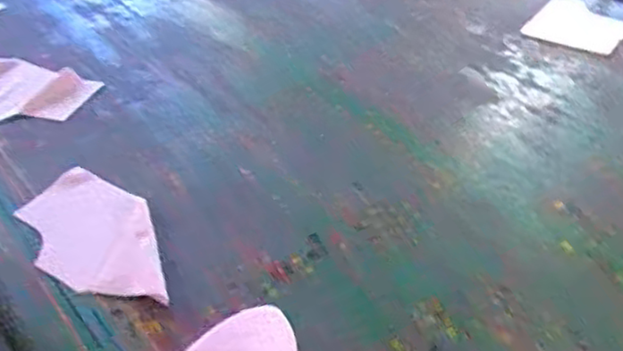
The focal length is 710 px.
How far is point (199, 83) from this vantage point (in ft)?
4.15

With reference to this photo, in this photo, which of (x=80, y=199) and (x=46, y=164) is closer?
(x=80, y=199)

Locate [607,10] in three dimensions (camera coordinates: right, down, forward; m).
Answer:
(0.535, -0.299, 1.275)

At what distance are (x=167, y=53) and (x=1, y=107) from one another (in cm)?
31.4

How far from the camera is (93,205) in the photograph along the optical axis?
99.3 cm

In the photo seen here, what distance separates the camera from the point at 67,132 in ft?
4.00

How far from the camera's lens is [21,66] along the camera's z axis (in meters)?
1.28

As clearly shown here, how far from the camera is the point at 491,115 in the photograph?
1.09 m

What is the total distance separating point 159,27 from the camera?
145.6 cm

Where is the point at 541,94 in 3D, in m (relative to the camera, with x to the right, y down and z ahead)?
(0.365, -0.129, 1.123)

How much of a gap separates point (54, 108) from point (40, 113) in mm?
25

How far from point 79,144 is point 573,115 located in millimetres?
816

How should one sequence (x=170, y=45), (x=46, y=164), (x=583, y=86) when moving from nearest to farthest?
(x=583, y=86)
(x=46, y=164)
(x=170, y=45)

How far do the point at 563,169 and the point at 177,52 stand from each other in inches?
29.37

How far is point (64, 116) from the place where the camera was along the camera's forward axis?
1216 millimetres

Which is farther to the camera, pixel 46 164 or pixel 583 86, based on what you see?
pixel 46 164

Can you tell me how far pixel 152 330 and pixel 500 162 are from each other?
0.53m

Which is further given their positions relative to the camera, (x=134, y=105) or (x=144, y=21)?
(x=144, y=21)

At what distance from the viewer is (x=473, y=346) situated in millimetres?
773

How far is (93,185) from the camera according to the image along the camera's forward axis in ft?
3.40

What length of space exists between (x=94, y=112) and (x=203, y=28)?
0.31 metres

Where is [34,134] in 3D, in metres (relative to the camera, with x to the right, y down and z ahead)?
(-0.471, -0.070, 1.224)

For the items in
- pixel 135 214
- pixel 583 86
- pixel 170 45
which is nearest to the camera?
pixel 135 214
